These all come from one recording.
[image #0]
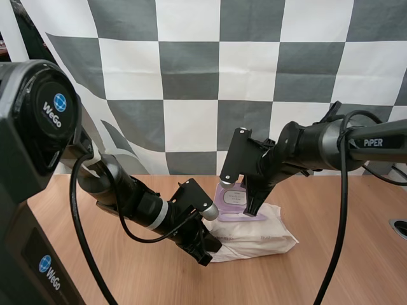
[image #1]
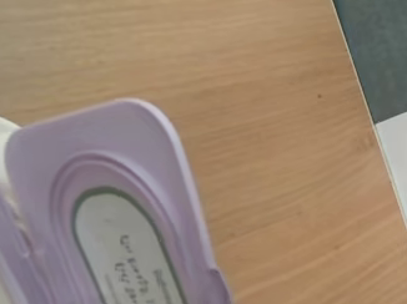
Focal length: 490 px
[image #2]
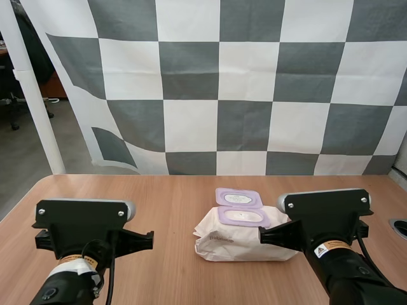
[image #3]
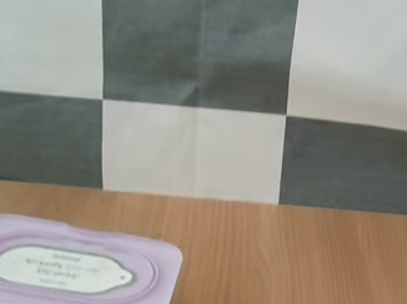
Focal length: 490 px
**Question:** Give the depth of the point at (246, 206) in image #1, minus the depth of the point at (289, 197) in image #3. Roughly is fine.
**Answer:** -20 cm.

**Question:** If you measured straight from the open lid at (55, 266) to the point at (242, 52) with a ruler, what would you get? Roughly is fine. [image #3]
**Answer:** 23 cm.

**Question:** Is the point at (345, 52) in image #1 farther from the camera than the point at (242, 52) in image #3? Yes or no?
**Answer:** No.

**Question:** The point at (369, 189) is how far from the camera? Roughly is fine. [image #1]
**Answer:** 25 cm.

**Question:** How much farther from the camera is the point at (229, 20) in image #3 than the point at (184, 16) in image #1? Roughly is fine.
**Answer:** 16 cm.

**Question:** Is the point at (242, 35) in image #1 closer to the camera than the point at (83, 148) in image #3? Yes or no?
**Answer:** Yes.

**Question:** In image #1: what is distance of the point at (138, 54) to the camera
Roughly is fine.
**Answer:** 22 cm.

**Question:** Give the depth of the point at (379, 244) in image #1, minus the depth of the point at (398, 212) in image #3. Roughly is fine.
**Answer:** -17 cm.

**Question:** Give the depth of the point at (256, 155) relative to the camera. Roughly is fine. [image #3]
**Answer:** 42 cm.

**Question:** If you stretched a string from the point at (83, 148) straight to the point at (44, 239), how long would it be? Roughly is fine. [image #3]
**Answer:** 17 cm.

